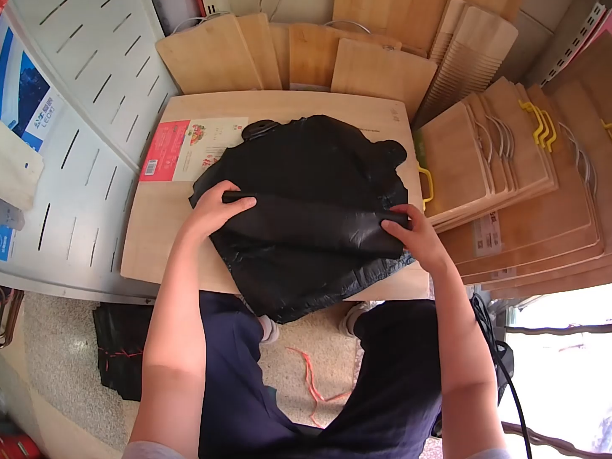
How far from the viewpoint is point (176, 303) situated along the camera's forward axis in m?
0.320

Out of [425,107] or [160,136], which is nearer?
[160,136]

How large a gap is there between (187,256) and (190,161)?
29.6cm

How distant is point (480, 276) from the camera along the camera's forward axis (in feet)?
1.860

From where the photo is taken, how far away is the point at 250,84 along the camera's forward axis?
662 millimetres

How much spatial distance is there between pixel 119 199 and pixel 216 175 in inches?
10.84

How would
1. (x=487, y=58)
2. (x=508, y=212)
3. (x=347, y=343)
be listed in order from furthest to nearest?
(x=347, y=343), (x=508, y=212), (x=487, y=58)

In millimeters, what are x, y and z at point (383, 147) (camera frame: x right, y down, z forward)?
(171, -181, 534)

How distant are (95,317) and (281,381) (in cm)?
78.0

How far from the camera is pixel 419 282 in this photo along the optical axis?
0.480 m

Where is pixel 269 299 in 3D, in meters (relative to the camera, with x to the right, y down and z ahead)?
(-0.066, 0.125, 0.447)

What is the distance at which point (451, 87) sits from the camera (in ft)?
1.871

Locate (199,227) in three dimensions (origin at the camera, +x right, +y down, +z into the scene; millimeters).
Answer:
(-164, -3, 374)

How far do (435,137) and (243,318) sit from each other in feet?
1.988

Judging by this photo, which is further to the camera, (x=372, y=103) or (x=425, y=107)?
(x=425, y=107)

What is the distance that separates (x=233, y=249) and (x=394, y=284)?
0.324m

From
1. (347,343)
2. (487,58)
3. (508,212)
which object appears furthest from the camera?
(347,343)

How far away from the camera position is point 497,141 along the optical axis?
43.9cm

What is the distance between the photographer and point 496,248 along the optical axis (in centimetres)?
51.7

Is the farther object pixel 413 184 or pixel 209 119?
pixel 209 119

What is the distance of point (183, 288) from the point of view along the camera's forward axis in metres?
0.335

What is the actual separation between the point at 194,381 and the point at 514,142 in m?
0.748

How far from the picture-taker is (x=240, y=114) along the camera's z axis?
59.7 centimetres
